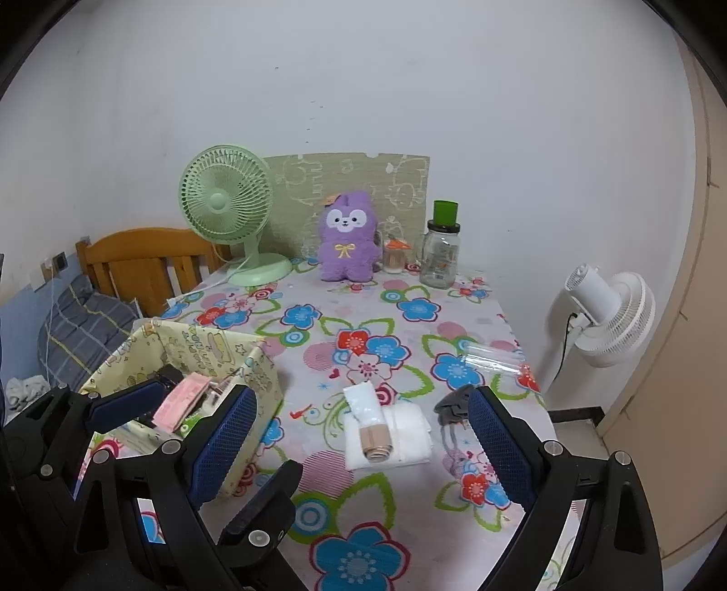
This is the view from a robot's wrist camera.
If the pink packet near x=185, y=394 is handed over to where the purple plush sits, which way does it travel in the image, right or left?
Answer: right
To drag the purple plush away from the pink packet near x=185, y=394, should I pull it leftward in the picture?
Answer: no
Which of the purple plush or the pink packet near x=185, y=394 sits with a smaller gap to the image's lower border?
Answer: the pink packet
